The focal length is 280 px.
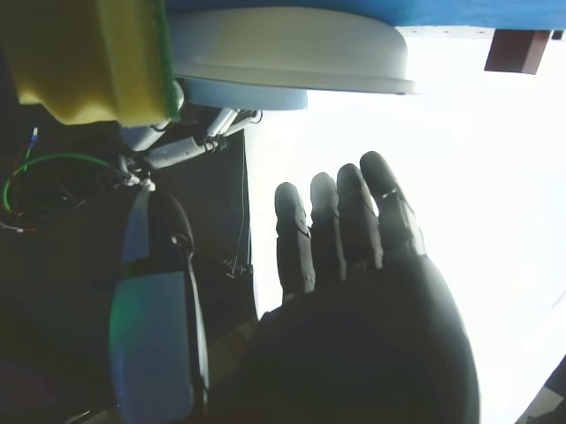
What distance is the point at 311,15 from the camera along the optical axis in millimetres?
175

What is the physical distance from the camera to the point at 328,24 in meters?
0.176
